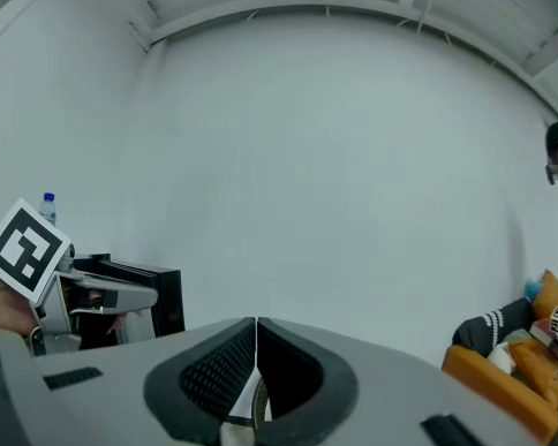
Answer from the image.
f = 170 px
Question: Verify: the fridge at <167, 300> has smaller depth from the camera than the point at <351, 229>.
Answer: yes

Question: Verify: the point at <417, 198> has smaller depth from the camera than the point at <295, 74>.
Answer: yes

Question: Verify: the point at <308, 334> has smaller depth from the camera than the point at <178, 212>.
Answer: yes

